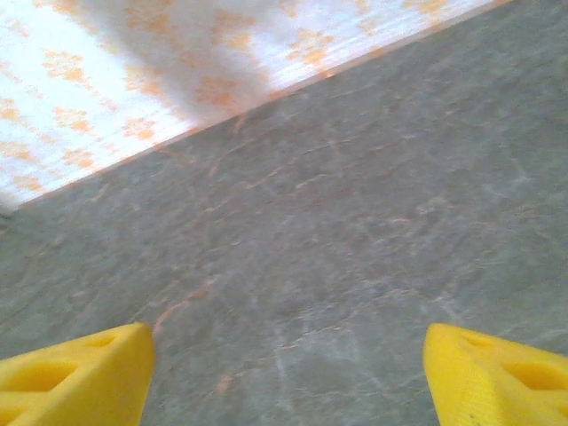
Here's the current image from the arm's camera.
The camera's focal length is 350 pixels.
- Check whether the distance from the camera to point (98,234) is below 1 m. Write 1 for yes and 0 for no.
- 1
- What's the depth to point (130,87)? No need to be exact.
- About 0.47 m
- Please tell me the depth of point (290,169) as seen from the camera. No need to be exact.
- About 0.40 m
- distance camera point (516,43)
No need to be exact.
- About 0.34 m
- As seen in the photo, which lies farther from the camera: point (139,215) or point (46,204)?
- Point (46,204)
